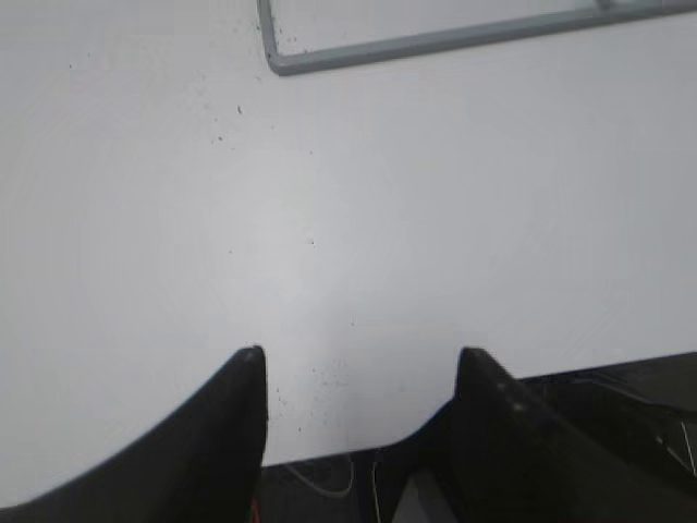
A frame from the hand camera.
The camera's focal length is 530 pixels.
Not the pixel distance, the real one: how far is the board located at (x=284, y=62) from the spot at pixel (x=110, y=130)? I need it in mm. 120
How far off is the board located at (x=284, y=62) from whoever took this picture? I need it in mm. 340
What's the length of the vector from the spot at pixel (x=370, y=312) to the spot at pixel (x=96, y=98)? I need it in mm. 224
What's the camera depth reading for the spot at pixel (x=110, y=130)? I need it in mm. 344
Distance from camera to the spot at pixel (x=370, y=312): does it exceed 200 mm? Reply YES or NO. YES
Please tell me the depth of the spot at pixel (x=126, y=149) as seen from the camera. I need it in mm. 342
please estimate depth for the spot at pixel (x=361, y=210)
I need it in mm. 330
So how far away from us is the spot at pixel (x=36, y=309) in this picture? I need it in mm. 324
